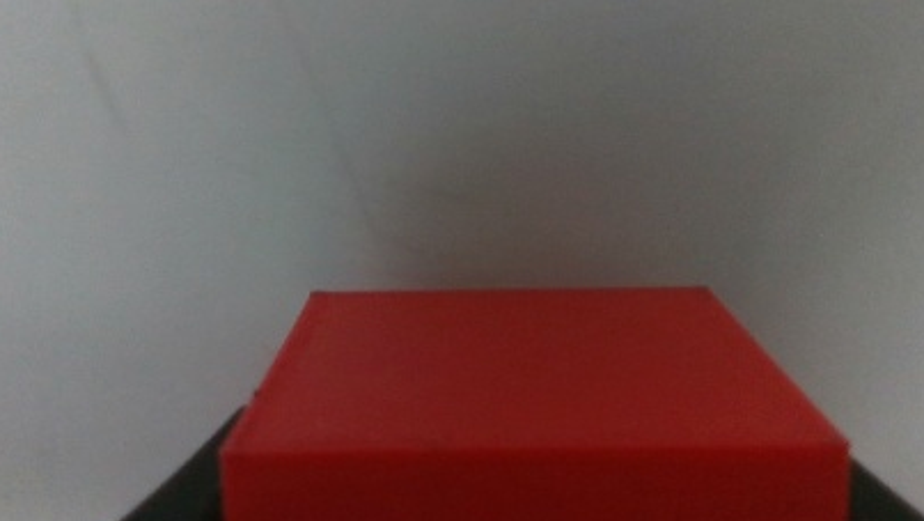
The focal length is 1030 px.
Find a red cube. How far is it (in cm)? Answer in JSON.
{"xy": [539, 457], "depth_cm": 8.3}
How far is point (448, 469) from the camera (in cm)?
8.3
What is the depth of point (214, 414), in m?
0.140
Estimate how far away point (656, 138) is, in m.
0.133
